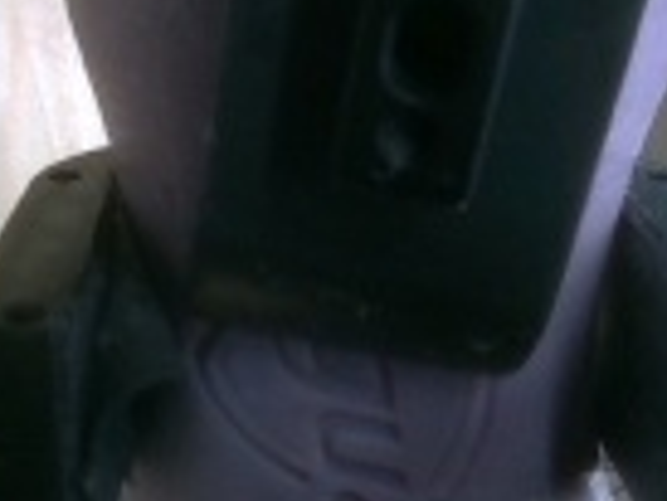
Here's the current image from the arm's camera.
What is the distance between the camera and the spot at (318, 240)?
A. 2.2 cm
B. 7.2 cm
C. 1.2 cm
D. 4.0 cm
B.
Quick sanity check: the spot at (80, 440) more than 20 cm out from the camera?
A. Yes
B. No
B.
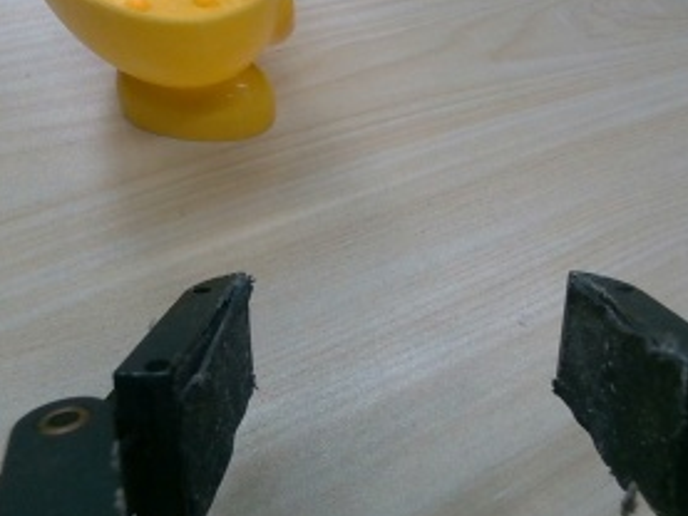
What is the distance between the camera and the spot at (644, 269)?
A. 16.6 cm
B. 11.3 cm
A.
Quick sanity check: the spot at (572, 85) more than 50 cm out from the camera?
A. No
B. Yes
A.
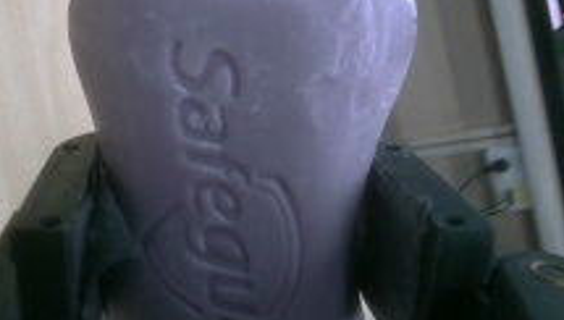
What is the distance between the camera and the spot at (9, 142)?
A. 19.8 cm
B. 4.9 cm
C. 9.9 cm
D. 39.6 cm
A.
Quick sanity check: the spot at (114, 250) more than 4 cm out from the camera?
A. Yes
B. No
A.
